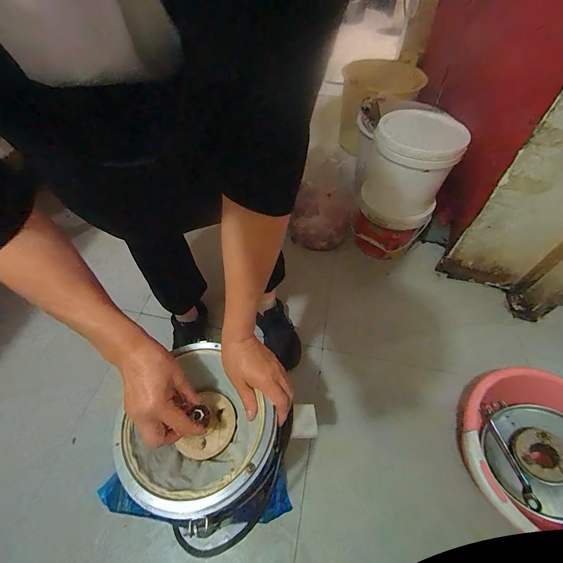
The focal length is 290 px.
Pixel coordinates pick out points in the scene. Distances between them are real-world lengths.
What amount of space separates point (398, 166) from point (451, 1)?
30.82 inches

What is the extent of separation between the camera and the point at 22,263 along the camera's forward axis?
0.30 metres

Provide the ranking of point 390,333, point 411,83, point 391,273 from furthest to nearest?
1. point 411,83
2. point 391,273
3. point 390,333

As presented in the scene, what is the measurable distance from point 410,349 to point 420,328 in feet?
0.33

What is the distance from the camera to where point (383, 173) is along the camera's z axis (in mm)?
883

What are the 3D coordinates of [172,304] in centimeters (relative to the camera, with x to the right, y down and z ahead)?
(-30.2, 6.4, 81.4)

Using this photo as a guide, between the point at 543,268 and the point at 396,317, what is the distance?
1.506 feet

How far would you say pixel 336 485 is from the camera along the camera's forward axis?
27.91 inches

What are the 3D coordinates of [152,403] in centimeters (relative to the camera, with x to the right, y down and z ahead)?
(-14.8, 14.1, 33.9)

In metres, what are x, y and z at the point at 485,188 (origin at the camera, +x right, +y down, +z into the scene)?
(0.646, -0.295, 0.932)

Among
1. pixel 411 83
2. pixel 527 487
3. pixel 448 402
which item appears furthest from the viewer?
pixel 411 83

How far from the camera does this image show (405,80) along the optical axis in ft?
4.51

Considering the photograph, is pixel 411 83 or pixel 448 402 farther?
pixel 411 83

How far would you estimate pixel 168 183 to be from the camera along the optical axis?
538 mm

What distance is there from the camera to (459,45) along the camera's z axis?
1059 mm

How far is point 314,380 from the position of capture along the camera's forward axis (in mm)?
832

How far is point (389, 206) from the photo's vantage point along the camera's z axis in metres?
0.89

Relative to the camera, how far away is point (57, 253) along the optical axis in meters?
0.32

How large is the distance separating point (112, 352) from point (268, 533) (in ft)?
1.91

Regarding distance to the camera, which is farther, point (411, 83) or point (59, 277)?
point (411, 83)

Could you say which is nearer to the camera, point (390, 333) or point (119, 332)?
point (119, 332)

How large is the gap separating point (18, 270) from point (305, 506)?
72.6 centimetres

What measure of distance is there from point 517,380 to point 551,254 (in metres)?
0.41
